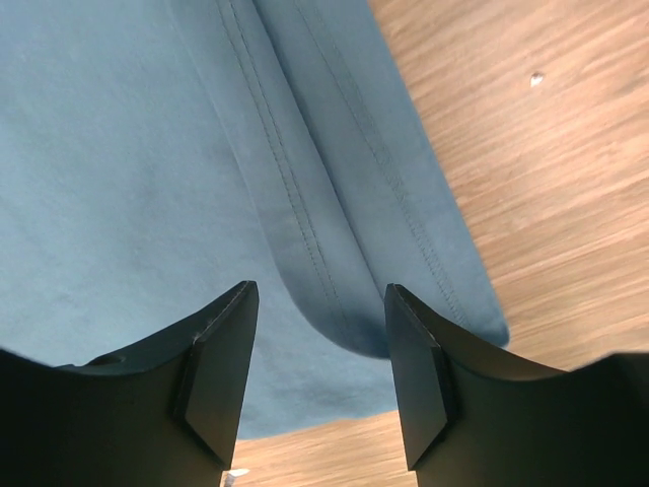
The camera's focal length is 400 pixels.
Seen through the back of a slide of this image, which side holds the cloth seen at (197, 147), right or left?
A) right B) left

A) right

Would shifting the gripper slightly rightward, as seen by the camera, bring it nearer to the small white scrap seen at (239, 472)?
A) no B) yes

A) no

If the gripper swept sideways toward the small white scrap seen at (239, 472), which of its sides, left or right, would the gripper reach first, as seen from the camera?
A) left B) right

B) right

